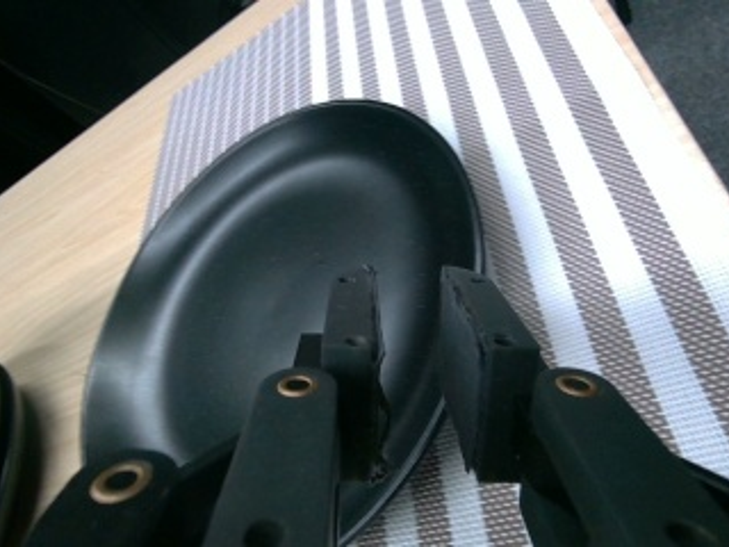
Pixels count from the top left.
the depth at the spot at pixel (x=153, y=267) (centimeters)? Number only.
26.7
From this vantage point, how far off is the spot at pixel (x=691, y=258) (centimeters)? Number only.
14.8
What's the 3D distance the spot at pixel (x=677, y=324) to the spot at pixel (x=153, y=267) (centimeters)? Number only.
24.0
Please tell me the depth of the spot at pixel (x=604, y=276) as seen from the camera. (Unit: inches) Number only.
6.3
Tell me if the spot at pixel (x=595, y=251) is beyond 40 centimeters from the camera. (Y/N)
N.
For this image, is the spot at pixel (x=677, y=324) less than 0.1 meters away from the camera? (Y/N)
N.
